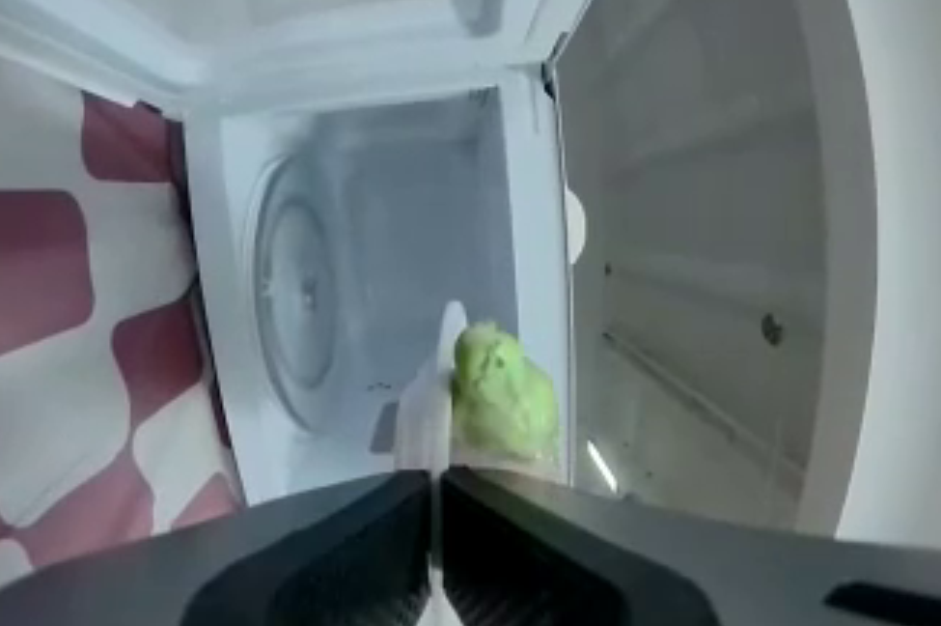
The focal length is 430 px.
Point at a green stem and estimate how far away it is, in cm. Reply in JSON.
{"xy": [502, 392], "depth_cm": 11.5}
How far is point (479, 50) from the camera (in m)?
0.214
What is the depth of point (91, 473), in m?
0.169
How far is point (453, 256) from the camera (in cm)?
52.1
